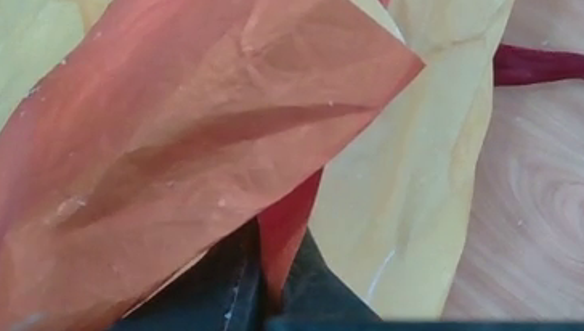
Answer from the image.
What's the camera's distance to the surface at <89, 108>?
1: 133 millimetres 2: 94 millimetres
2
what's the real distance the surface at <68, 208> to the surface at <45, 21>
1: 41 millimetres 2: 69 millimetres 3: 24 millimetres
2
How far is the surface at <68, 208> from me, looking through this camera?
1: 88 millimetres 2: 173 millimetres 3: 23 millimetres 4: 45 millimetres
1
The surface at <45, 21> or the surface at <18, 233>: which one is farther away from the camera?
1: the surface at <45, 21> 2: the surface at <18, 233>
1
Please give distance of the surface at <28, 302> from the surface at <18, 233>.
9 millimetres
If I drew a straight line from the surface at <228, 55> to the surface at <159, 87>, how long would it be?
10 millimetres
